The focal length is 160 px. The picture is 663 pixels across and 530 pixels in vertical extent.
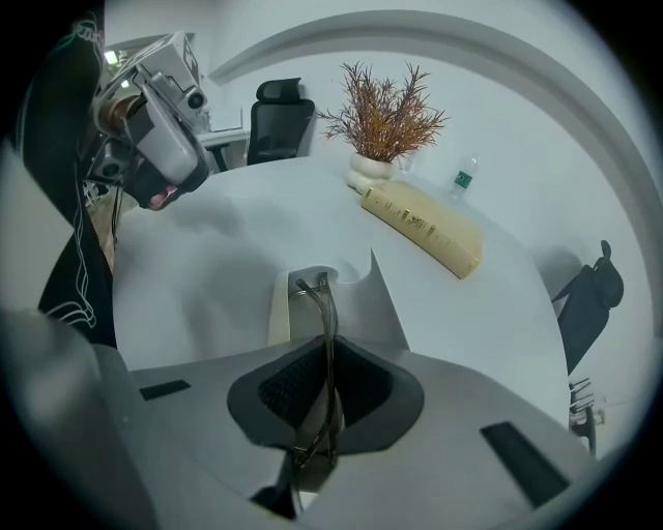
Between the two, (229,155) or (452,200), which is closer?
(452,200)

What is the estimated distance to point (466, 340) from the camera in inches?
5.54

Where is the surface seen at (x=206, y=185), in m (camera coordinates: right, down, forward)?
(-0.281, -0.170, 0.278)

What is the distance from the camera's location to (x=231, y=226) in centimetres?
20.3

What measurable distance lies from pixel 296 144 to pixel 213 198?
2.882 ft

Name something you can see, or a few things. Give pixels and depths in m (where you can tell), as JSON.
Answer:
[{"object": "white vase", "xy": [373, 167], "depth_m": 0.293}, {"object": "glasses case", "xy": [380, 303]}, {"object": "long pale-yellow box", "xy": [425, 223], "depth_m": 0.220}]

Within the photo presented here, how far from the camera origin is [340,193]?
332 millimetres

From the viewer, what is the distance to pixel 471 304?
177 mm

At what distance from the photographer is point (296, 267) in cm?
17.5

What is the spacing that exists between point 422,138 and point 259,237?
33.5 cm

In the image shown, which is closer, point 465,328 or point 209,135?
point 465,328

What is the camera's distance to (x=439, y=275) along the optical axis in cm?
20.5

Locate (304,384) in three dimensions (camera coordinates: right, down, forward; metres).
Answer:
(-0.015, 0.069, 0.073)

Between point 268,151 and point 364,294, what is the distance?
76.1 cm

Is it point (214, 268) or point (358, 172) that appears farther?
point (358, 172)

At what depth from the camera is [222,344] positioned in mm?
106

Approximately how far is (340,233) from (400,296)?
0.401ft

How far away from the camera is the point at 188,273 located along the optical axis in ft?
0.459
